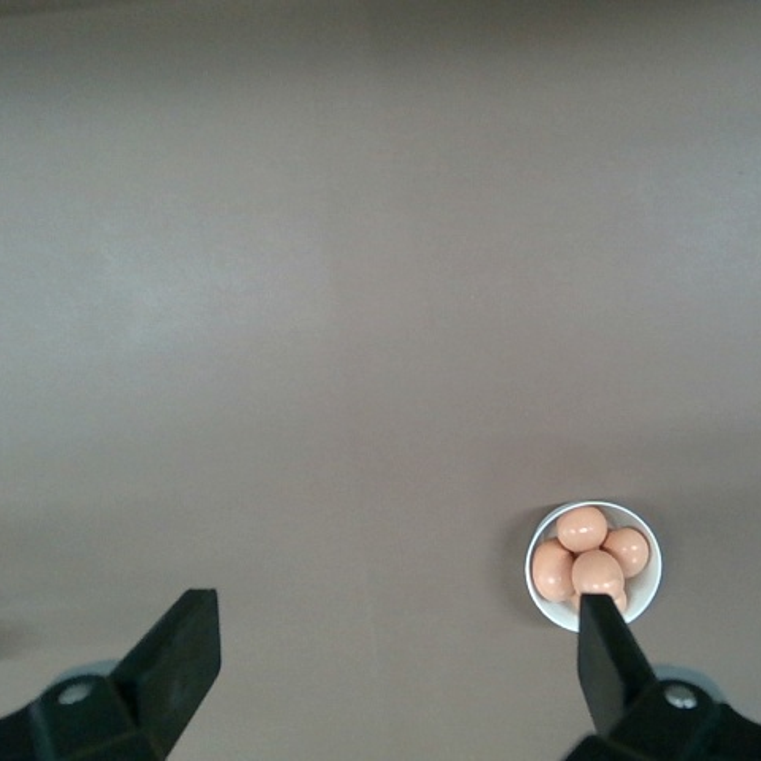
Can I get the width of the egg seen at (584, 523)?
A. 1.0 inches
B. 1.7 inches
C. 0.6 inches
B

Any idea how far the egg seen at (584, 523) is from the white bowl seen at (642, 587)?
A. 1.5 inches
B. 0.7 inches
C. 6.8 inches
D. 3.2 inches
D

